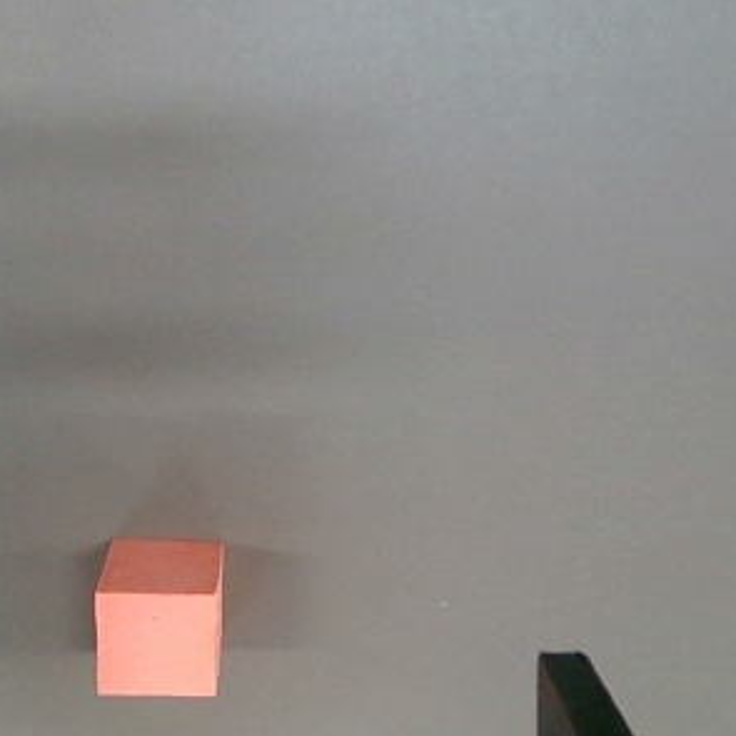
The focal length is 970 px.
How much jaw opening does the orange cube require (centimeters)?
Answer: 6 centimetres.
